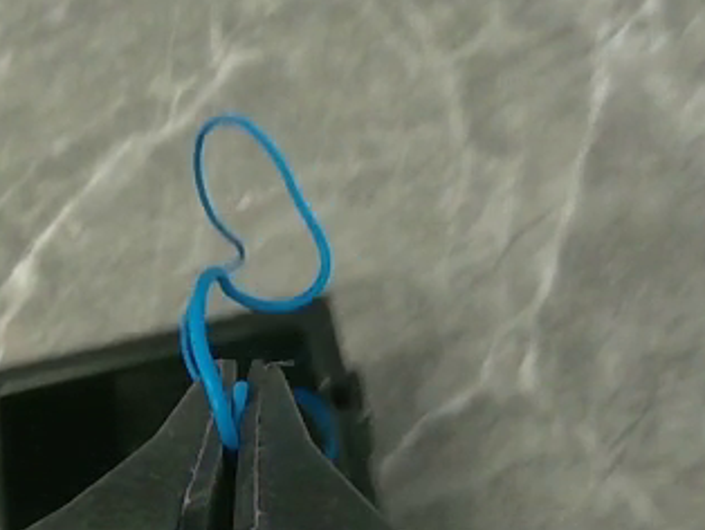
Q: Using depth, how far is the surface at (661,142) from the surface at (279,151)?
A: About 163 mm
Q: At what distance from the camera does the surface at (661,142) appear?
A: About 386 mm
Q: Can you measure the surface at (317,421) to the surface at (299,176)?
A: About 150 mm
Q: Check if the surface at (236,499) is closer to camera than the surface at (299,176). Yes or no?
A: Yes
Q: Find the real distance, not the image one, between the surface at (335,90) and the surface at (236,499).
A: About 332 mm
Q: What's the distance to the surface at (279,151) from the camera position?
A: About 393 mm
Q: Need to know if the surface at (335,90) is further from the camera than the surface at (317,421). Yes or no?
A: Yes
Q: camera to the surface at (236,434) distance pls
A: About 108 mm
